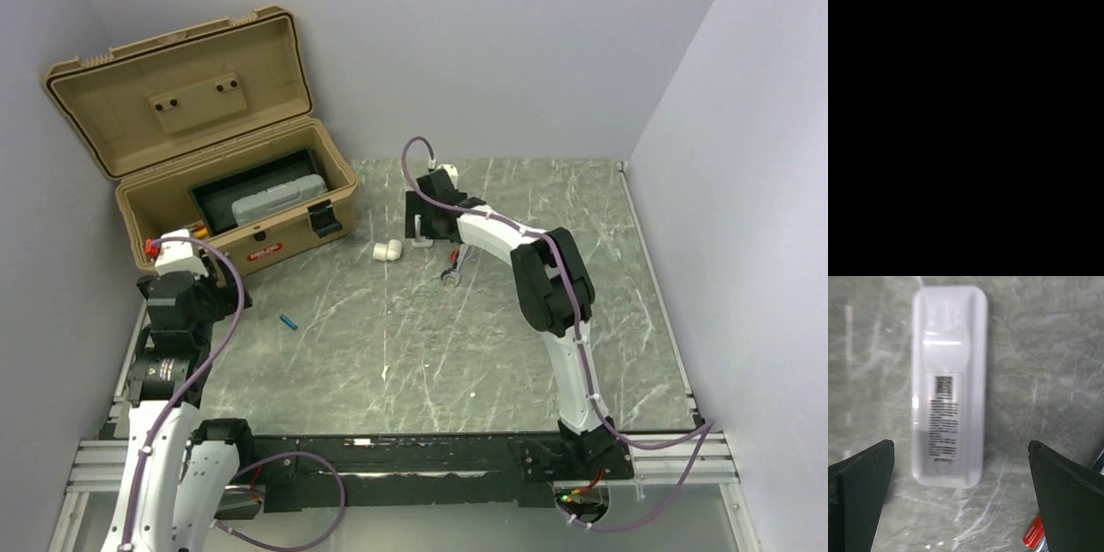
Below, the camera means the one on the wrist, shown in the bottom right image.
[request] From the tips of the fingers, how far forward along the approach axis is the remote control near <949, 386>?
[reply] 1.4 inches.
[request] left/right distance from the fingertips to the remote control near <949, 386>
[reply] 0.3 inches left.
